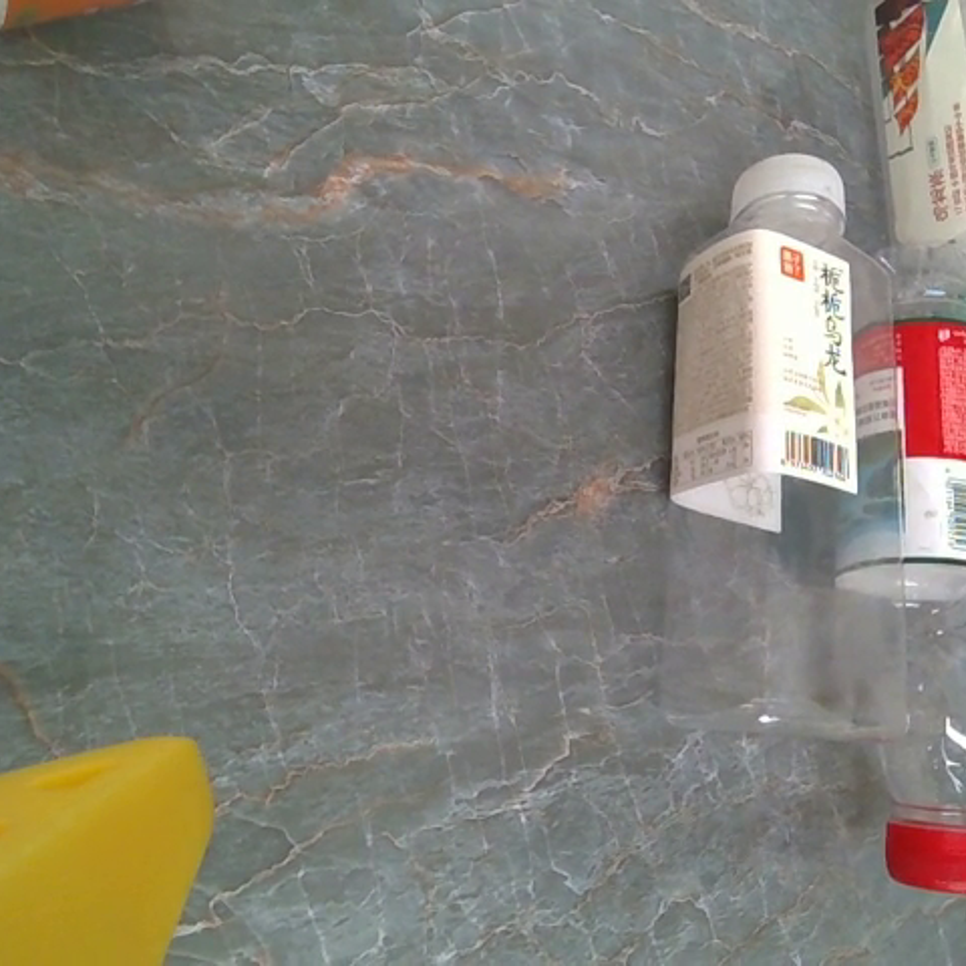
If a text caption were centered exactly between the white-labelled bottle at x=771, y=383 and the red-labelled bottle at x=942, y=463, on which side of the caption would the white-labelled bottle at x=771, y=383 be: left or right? left
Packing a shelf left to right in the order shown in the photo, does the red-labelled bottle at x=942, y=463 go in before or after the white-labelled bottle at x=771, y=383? after
